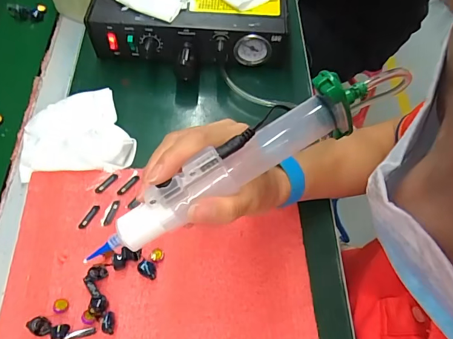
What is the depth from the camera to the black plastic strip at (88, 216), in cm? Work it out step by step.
Edge pixels: (98, 205), (79, 229)
Real size parallel to the image plane: about 2.9 cm
Size in the image = sqrt((98 - 79)^2 + (229 - 205)^2) = 31 px
Focal length: about 380 px
Depth = focal length * real size / size in the image = 380 * 2.9 / 31 = 35.5 cm
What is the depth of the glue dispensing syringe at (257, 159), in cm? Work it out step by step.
Edge pixels: (107, 252), (381, 73)
Real size parallel to the image plane: about 20.4 cm
Size in the image = sqrt((381 - 107)^2 + (252 - 73)^2) = 327 px
Depth = focal length * real size / size in the image = 380 * 20.4 / 327 = 23.7 cm
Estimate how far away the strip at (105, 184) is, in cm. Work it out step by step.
Edge pixels: (96, 193), (117, 174)
Real size parallel to the image plane: about 2.8 cm
Size in the image = sqrt((117 - 96)^2 + (193 - 174)^2) = 28 px
Depth = focal length * real size / size in the image = 380 * 2.8 / 28 = 38.0 cm
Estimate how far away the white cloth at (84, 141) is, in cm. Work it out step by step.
Edge pixels: (20, 157), (136, 141)
Real size parallel to the image plane: about 12.8 cm
Size in the image = sqrt((136 - 20)^2 + (157 - 141)^2) = 117 px
Depth = focal length * real size / size in the image = 380 * 12.8 / 117 = 41.6 cm
